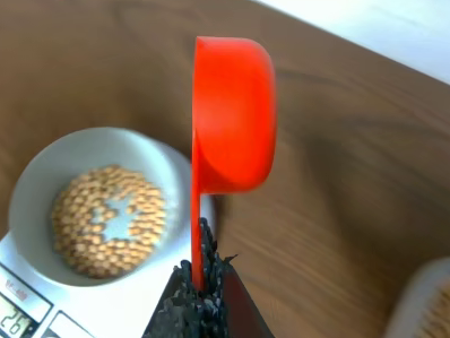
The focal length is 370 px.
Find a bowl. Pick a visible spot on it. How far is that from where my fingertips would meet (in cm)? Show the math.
Where the fingertips would meet: at (192, 301), depth: about 9.5 cm
Bowl: at (95, 147), depth: about 29.2 cm
Ahead = object depth - fingertip depth = 29.2 - 9.5 = 19.7 cm
Right of the fingertips: about -7.7 cm
Down from the fingertips: about -5.0 cm
Distance = sqrt(ahead^2 + right^2 + down^2) = sqrt(19.7^2 + (-7.7)^2 + (-5.0)^2) = 21.7 cm
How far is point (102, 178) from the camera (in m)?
0.303
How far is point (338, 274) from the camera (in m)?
0.316
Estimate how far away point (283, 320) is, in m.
0.301
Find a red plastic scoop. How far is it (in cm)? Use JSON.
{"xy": [235, 124], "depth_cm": 10.1}
